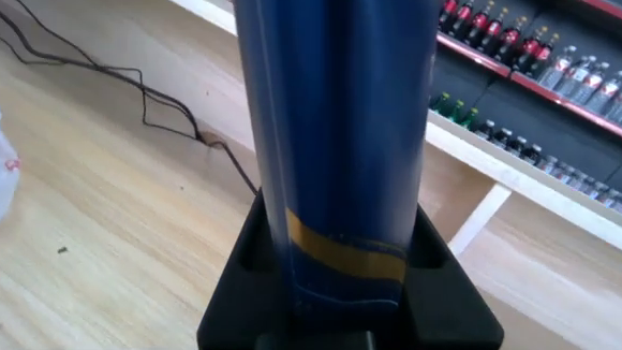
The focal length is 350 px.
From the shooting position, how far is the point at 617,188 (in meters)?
1.591

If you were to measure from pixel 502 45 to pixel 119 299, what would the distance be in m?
1.686

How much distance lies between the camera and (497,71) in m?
1.471

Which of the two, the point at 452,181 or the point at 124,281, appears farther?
the point at 452,181

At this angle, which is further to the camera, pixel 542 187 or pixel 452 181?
pixel 452 181

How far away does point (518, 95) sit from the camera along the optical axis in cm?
160.9

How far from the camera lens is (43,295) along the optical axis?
0.207m

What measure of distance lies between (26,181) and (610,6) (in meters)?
1.805

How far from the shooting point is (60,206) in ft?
0.887

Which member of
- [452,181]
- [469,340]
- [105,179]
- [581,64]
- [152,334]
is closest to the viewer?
[469,340]

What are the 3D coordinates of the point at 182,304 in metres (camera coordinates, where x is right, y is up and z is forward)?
(-0.090, -0.091, 0.243)

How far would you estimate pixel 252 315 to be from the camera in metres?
0.067

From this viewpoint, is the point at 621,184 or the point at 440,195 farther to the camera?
the point at 621,184

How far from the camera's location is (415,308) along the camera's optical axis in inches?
2.67

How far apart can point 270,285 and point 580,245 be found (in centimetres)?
46.9

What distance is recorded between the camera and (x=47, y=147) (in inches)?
12.70

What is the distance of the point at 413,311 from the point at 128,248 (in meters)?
0.256

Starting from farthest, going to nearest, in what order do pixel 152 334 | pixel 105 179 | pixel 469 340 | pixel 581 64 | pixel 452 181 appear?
pixel 581 64 → pixel 452 181 → pixel 105 179 → pixel 152 334 → pixel 469 340

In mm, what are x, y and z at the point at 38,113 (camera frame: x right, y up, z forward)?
(-287, 65, 361)

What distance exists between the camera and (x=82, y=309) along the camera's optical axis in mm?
209

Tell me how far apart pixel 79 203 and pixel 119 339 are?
13.1 cm

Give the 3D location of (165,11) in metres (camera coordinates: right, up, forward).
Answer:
(-0.200, 0.225, 0.478)

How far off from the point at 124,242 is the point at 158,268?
3.6cm
